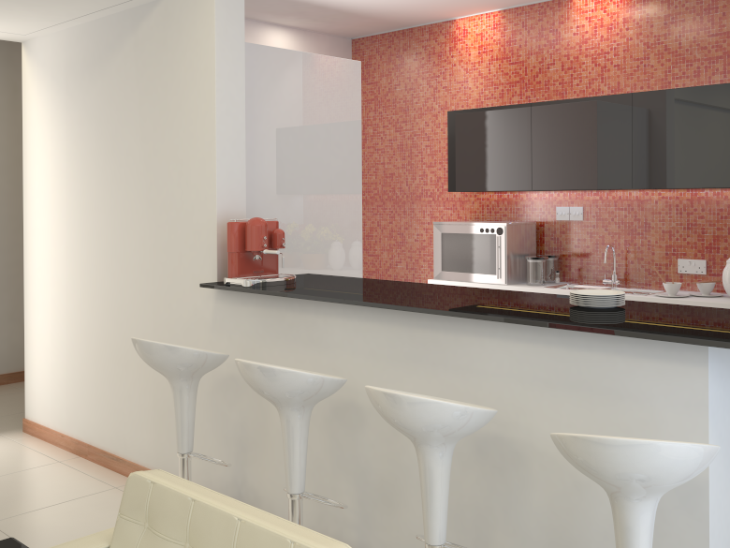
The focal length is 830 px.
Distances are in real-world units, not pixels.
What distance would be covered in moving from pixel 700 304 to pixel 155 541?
4.07m

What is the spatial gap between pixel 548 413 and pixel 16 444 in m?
4.14

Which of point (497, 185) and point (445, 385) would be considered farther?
point (497, 185)

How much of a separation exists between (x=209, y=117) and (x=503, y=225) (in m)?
2.72

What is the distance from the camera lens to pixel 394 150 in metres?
7.58

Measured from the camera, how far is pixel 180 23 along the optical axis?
4427 mm

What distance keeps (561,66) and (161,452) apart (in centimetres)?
401

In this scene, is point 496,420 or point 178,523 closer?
point 178,523

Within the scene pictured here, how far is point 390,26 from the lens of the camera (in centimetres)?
733

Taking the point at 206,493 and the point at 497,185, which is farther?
the point at 497,185

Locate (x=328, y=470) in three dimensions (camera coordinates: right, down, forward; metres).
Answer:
(-0.16, 0.88, 3.81)

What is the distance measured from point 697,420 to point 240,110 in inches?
109

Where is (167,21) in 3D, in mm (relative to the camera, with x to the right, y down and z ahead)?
(-1091, -1396, 4508)

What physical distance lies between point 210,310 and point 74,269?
4.95ft

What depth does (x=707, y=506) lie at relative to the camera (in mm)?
2593

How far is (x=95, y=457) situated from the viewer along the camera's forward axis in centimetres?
532

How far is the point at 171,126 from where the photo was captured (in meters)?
4.54

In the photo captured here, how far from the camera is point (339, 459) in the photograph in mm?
3757

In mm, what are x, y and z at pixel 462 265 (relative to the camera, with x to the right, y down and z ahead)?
(770, -68, 6524)

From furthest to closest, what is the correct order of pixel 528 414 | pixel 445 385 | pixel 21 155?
1. pixel 21 155
2. pixel 445 385
3. pixel 528 414

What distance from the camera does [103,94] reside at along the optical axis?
505 cm

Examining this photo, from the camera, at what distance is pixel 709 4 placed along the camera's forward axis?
17.9 ft

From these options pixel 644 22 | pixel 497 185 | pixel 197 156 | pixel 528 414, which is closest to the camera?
pixel 528 414
